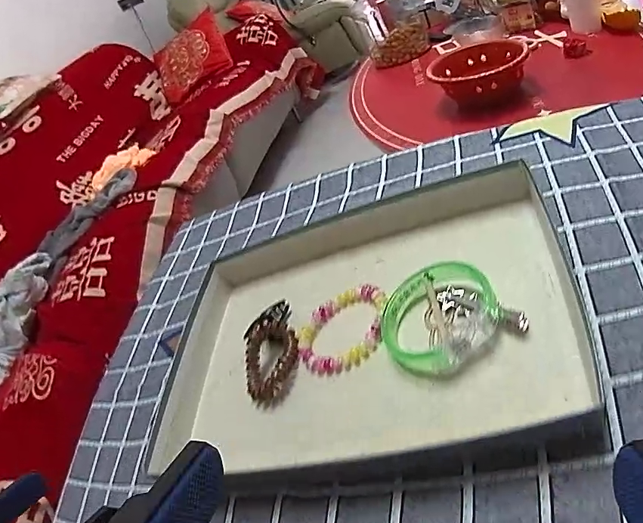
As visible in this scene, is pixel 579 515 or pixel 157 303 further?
pixel 157 303

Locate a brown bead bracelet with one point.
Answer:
(271, 361)

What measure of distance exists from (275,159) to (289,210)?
5.484 ft

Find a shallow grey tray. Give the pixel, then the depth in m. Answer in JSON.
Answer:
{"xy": [180, 418], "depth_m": 0.333}

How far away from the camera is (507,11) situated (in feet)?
2.963

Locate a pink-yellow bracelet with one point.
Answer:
(347, 338)

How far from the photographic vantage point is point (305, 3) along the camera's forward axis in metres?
2.736

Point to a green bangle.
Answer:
(441, 327)

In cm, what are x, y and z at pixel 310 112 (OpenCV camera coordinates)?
(-7.7, -78.2, 237.9)

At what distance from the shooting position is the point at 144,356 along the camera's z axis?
1.487ft

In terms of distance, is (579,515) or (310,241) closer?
(579,515)

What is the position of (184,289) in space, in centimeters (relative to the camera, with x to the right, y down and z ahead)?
(-15.4, 2.8, 50.6)

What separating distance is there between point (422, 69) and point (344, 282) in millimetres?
790

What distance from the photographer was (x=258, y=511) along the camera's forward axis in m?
0.258

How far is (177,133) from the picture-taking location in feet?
5.109

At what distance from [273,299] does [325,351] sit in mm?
93

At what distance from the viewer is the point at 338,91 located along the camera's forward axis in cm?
243.3

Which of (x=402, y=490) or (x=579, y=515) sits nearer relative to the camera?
(x=579, y=515)

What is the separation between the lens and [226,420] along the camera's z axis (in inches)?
12.79

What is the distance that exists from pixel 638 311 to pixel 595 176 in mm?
140

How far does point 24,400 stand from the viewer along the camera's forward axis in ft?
2.616
